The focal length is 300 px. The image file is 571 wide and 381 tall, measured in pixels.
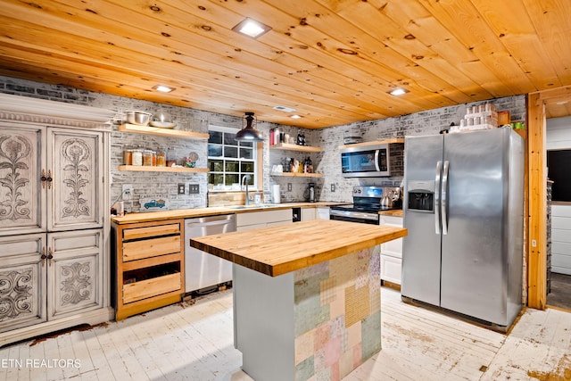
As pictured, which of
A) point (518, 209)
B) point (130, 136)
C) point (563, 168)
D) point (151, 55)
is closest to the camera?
point (151, 55)

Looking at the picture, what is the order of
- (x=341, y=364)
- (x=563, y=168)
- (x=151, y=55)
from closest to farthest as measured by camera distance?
(x=341, y=364) < (x=151, y=55) < (x=563, y=168)

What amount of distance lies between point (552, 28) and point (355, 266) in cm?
210

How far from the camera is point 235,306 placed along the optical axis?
7.20 ft

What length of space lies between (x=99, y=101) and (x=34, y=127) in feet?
3.19

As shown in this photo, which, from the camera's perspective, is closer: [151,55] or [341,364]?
[341,364]

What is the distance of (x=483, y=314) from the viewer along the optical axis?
2.94 m

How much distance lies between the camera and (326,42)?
7.34 ft

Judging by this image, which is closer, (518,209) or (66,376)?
(66,376)

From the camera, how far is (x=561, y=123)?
4.61m

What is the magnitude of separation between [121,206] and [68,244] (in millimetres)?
705

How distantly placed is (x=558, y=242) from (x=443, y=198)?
3.03 meters

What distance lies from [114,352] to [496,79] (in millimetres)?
4381

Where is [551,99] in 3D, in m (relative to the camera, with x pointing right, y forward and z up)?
(2.97, 3.33, 1.01)

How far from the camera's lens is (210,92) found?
3.48m

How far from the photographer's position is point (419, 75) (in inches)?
115

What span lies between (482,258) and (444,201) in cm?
64

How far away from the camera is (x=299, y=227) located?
2.45m

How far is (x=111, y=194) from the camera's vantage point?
364 cm

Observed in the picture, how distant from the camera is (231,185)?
195 inches

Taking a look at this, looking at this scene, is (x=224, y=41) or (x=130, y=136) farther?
(x=130, y=136)

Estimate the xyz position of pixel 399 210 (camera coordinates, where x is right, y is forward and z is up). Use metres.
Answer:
(1.52, 4.00, -0.26)

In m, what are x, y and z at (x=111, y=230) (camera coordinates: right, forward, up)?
(-1.91, 3.28, -0.44)
